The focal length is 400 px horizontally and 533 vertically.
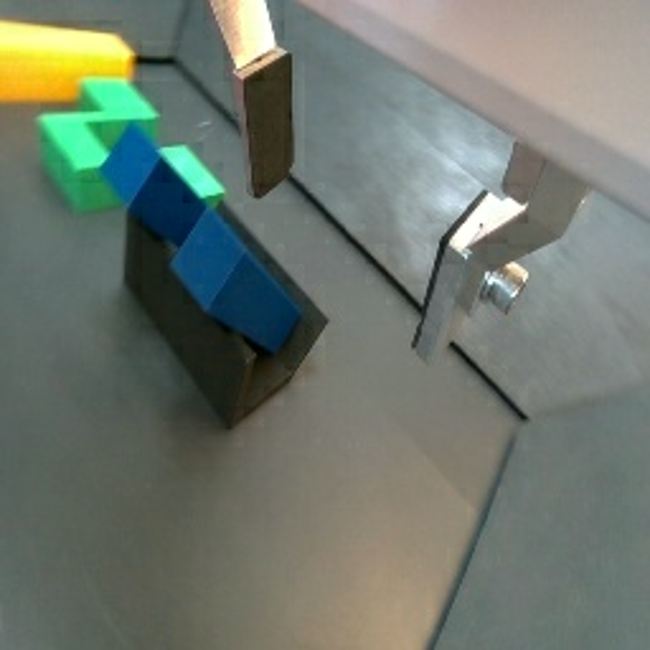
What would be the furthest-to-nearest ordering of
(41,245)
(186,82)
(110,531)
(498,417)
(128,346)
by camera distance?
(186,82) → (498,417) → (41,245) → (128,346) → (110,531)

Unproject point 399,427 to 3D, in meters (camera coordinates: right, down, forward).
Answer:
(0.063, 0.058, 0.306)

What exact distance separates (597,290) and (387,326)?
20.3cm

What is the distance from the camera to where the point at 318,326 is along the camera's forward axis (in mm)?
284

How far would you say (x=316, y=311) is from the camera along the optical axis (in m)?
0.287

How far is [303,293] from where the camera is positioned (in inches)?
11.50

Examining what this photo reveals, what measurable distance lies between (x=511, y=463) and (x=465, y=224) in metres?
0.260

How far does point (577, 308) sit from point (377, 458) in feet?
0.792

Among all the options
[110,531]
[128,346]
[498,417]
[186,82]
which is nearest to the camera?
[110,531]

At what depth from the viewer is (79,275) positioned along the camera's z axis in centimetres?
27.4

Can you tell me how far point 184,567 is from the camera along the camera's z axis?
0.194m

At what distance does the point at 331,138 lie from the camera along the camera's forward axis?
464 millimetres

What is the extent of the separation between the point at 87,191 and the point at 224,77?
0.272 m

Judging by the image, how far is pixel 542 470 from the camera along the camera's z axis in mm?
296

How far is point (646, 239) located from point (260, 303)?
1.234 feet

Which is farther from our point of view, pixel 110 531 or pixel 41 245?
pixel 41 245

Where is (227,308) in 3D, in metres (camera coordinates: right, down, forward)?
(-0.047, -0.008, 0.208)

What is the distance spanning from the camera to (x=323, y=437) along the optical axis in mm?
272

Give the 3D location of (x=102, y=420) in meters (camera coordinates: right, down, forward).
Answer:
(-0.120, 0.039, 0.221)

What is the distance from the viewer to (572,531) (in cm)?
24.5

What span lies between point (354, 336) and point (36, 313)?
231mm

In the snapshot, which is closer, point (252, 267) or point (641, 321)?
point (252, 267)

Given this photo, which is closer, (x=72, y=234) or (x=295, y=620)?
(x=295, y=620)
